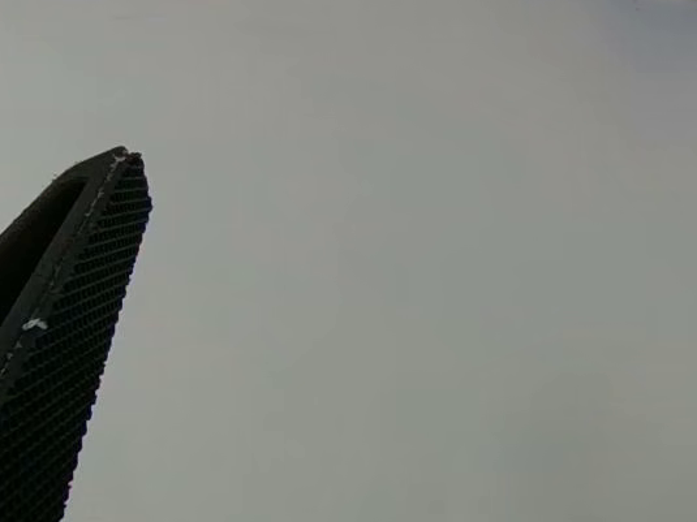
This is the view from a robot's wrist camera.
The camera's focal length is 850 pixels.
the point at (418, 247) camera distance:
12 inches
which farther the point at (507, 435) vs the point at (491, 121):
The point at (491, 121)
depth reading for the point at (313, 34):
17 inches
